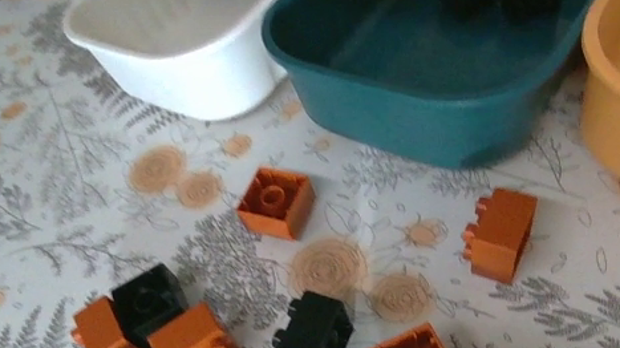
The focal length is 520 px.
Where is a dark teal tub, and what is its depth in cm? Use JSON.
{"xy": [482, 71], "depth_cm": 31.5}
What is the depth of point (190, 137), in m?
0.355
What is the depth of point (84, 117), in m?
0.397
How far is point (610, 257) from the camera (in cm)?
23.9
